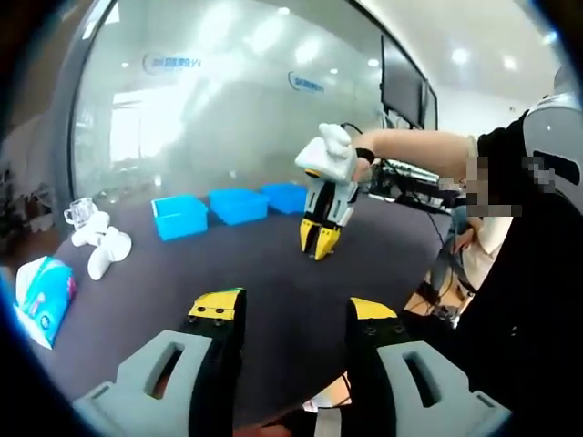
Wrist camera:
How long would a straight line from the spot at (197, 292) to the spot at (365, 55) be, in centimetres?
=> 164.4 cm.
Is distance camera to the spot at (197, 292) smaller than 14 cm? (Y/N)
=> N.
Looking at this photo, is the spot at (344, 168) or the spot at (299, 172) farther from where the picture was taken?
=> The spot at (299, 172).
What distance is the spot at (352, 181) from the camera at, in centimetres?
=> 28.3 cm.
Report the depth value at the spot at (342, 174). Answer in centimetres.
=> 25.9 cm.
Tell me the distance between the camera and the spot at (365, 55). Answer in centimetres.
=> 103.9 cm.
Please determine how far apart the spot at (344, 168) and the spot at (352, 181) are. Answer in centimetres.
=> 3.5 cm.
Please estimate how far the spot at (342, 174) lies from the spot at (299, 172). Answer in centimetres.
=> 72.1 cm.
